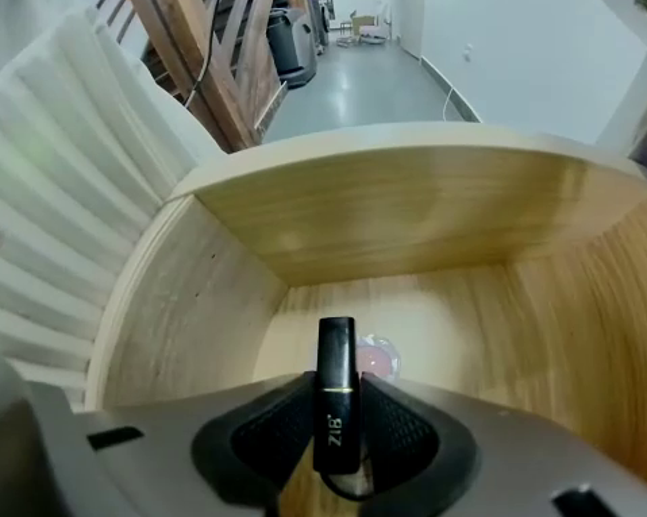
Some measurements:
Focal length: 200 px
camera to pixel <277, 316> longer than camera to pixel <351, 205>?
Yes

How far off is the pale wooden open-topped box at <193, 315> from the slim black makeup tube at <335, 396>?
8.2 cm

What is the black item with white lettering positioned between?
The two gripper fingers

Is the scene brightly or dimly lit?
The scene is brightly lit.

Does the camera see pixel <365, 87> from a shorter distance than the pale wooden open-topped box at <193, 315>?
No

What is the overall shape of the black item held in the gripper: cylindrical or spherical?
Cylindrical

Please identify which of pixel <203, 374> and pixel <261, 99> is nearest the camera.
Pixel <203, 374>

